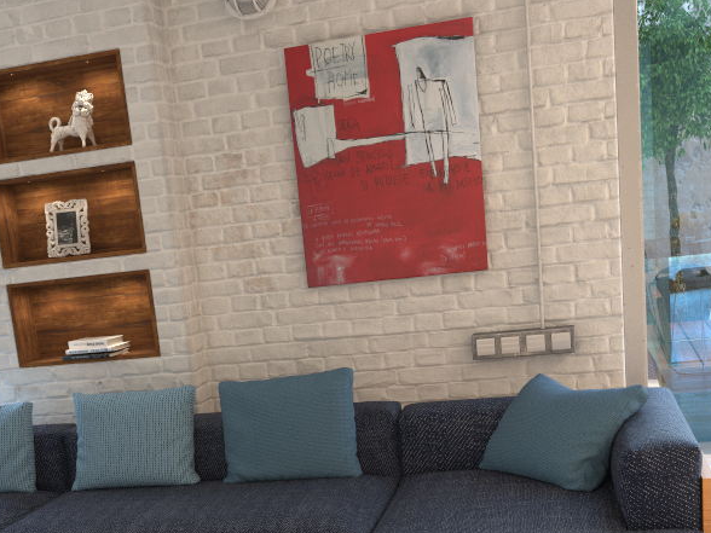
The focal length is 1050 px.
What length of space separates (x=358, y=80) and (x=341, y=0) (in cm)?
31

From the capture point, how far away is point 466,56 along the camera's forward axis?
4345mm

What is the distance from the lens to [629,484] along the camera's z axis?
3110 millimetres

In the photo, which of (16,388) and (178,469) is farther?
(16,388)

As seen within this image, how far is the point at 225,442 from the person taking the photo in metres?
4.06

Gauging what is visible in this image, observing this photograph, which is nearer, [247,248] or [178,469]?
[178,469]

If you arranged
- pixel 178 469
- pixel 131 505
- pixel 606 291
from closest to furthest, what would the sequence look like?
pixel 131 505 → pixel 178 469 → pixel 606 291

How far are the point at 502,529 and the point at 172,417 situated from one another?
1538 millimetres

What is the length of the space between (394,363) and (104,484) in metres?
1.32

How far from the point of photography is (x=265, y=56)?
4.53 m

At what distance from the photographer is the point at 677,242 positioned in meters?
4.36

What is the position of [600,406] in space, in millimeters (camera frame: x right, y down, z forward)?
(812, 468, 3565)

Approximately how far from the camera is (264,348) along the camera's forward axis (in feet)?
15.1

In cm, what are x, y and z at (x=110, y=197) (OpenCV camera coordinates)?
(-107, -30, 469)

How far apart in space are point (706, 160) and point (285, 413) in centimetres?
188

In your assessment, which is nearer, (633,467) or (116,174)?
(633,467)

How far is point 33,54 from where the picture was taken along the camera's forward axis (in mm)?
4529

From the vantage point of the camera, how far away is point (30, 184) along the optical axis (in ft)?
15.6

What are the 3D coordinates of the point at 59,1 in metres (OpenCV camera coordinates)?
(-1.21, -1.06, 4.49)

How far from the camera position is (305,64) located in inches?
176

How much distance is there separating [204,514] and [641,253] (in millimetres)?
2005

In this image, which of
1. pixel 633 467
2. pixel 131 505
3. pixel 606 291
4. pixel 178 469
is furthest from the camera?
pixel 606 291

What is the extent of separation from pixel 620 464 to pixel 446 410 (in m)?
0.99
